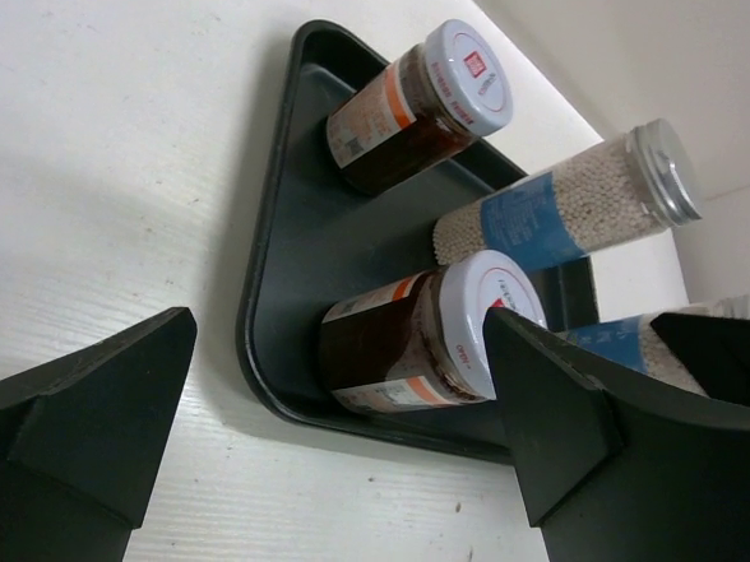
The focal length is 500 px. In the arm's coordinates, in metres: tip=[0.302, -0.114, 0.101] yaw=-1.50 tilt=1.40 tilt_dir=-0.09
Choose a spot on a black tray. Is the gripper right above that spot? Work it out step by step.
Black tray: pixel (332, 244)
Spot straight below the gripper: (199, 371)
Offset right in the picture ≈ 0.067 m
Offset up in the picture ≈ 0.083 m
Picture right, in the arm's axes = (cos(yaw), sin(yaw)) = (cos(-1.50), sin(-1.50)) = (0.071, -0.997)
Picture up, in the arm's axes = (-sin(yaw), cos(yaw)) = (0.997, 0.071)
Move = offset right × picture right + offset up × picture up = 0.067 × (0.071, -0.997) + 0.083 × (0.997, 0.071) = (0.088, -0.061) m
Target = tip + move = (0.302, -0.114) + (0.088, -0.061) = (0.390, -0.175) m
Length of the move = √(0.088² + (-0.061)²) = 0.107 m
Lined up (within 0.02 m)? 0.107 ≥ 0.02, so no
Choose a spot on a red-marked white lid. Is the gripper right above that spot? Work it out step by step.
Red-marked white lid: pixel (466, 72)
Spot straight below the gripper: (199, 371)
Offset right in the picture ≈ 0.068 m
Offset up in the picture ≈ 0.141 m
Picture right, in the arm's axes = (cos(yaw), sin(yaw)) = (cos(-1.50), sin(-1.50)) = (0.071, -0.997)
Picture up, in the arm's axes = (-sin(yaw), cos(yaw)) = (0.997, 0.071)
Move = offset right × picture right + offset up × picture up = 0.068 × (0.071, -0.997) + 0.141 × (0.997, 0.071) = (0.145, -0.058) m
Target = tip + move = (0.302, -0.114) + (0.145, -0.058) = (0.447, -0.172) m
Length of the move = √(0.145² + (-0.058)²) = 0.156 m
Lined up (within 0.02 m)? 0.156 ≥ 0.02, so no
